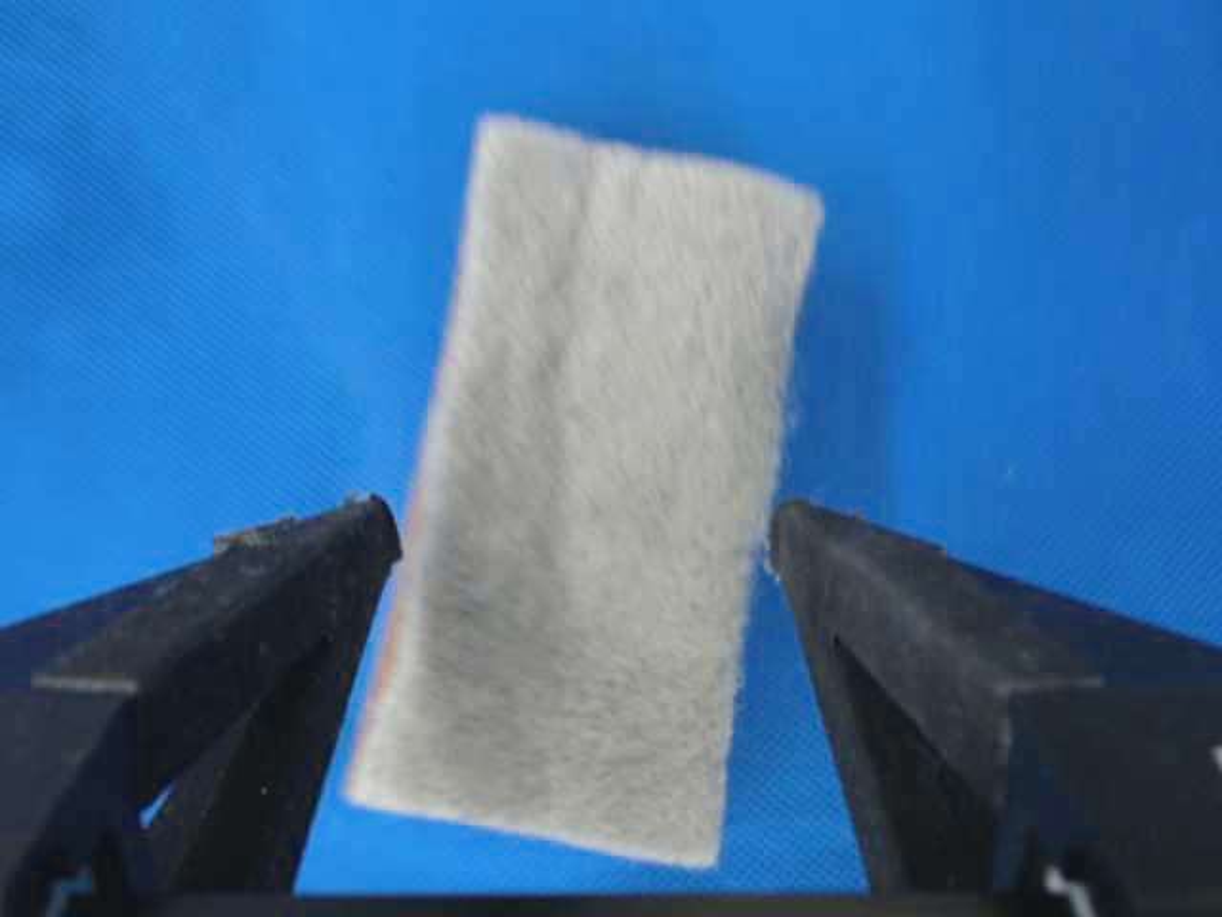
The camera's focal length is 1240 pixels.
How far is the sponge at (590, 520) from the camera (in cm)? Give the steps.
Real span ≈ 10.8 cm
Edges: (530, 833), (661, 152)
Span in the image = √((661 - 530)² + (833 - 152)²) = 693 px
Distance = focal length · real span / span in the image = 1240 · 10.8 / 693 = 19.3 cm
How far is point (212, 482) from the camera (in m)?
0.22
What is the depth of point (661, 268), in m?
0.20
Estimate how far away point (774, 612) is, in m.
0.22
